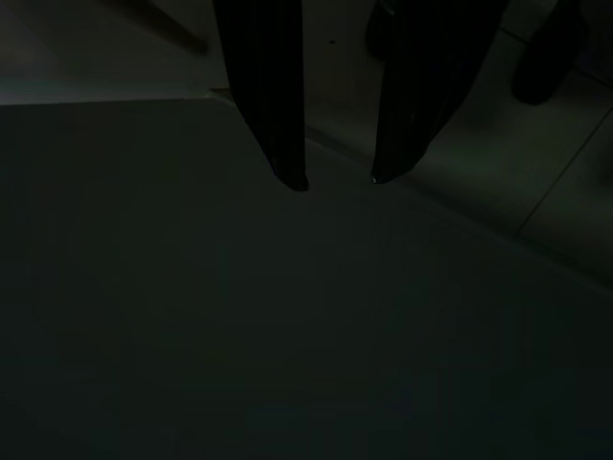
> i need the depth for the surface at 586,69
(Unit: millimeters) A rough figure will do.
555 millimetres.
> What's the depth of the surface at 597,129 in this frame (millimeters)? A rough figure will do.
582 millimetres.
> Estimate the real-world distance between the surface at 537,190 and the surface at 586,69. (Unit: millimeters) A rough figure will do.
187 millimetres.
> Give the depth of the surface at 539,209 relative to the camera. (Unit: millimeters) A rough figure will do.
639 millimetres.
